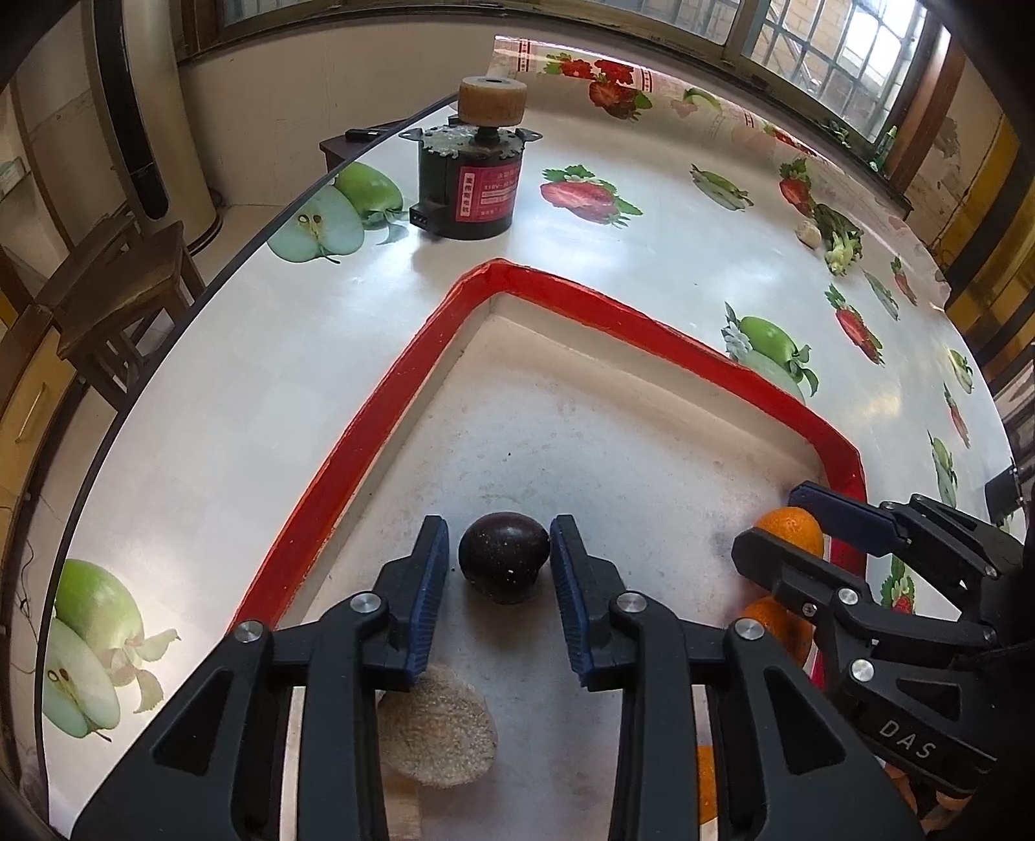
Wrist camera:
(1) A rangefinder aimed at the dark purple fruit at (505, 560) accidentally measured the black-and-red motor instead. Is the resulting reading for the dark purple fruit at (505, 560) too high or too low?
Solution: too high
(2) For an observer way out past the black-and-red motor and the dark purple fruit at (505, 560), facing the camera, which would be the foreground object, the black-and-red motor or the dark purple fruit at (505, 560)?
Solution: the black-and-red motor
